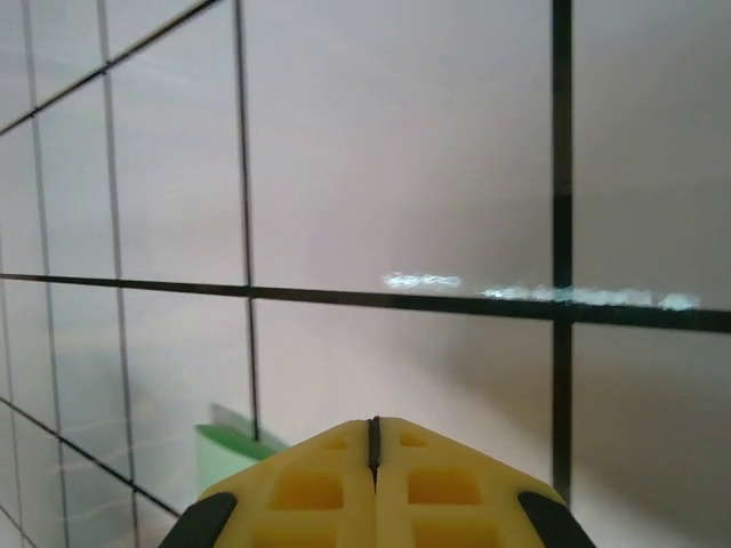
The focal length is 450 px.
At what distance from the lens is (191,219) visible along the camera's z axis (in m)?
0.171

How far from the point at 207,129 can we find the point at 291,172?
1.89 inches

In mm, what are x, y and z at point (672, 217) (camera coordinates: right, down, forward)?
(53, -11, 78)

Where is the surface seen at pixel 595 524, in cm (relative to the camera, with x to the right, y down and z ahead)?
(4.6, 4.9, 8.9)

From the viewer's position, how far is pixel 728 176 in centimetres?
7.3

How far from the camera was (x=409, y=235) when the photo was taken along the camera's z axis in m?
0.111

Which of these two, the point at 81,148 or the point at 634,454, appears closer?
the point at 634,454

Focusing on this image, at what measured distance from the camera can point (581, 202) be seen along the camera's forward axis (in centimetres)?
8.7

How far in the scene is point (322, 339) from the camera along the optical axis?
0.132 metres

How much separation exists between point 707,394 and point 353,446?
61 millimetres

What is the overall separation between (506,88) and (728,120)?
1.53 inches

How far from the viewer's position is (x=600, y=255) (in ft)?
0.280

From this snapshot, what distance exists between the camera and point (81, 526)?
27.0cm

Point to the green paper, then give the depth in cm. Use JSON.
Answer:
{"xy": [226, 451], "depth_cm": 15.3}

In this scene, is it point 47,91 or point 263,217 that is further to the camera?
point 47,91

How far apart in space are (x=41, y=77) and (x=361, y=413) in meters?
0.273

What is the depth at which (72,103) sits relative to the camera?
9.17 inches

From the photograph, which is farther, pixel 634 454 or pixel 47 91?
pixel 47 91
